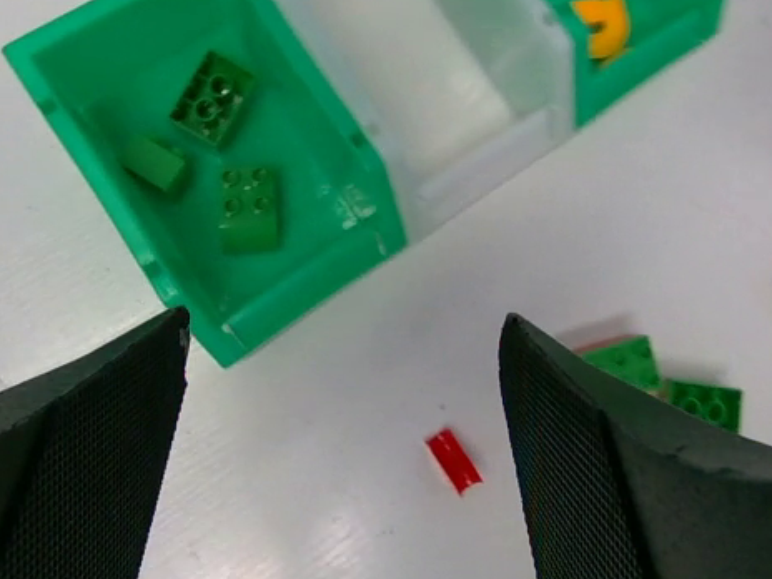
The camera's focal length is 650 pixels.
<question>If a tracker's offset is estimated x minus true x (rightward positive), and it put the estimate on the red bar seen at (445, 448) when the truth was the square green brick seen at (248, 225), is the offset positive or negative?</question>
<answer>positive</answer>
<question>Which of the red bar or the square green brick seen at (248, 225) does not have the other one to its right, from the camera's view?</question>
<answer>the red bar</answer>
